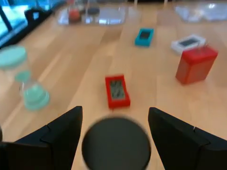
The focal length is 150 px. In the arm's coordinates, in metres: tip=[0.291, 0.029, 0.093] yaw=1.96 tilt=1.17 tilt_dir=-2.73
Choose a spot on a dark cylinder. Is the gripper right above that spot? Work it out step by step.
Dark cylinder: at (116, 146)
Spot straight below the gripper: (114, 113)
Error right in the picture ≈ 0.000 m
Error up in the picture ≈ -0.024 m
Picture right, in the arm's axes = (cos(yaw), sin(yaw)) = (cos(1.96), sin(1.96)) = (-0.379, 0.925)
Picture up, in the arm's axes = (-sin(yaw), cos(yaw)) = (-0.925, -0.379)
Move = error right · picture right + error up · picture up = 0.000 · (-0.379, 0.925) + (-0.024) · (-0.925, -0.379) = (0.022, 0.009) m
New position = tip + move = (0.291, 0.029) + (0.022, 0.009) = (0.313, 0.038) m
Length of the move = √(0.022² + 0.009²) = 0.024 m
Lined up (within 0.02 m)? 0.024 ≥ 0.02, so no
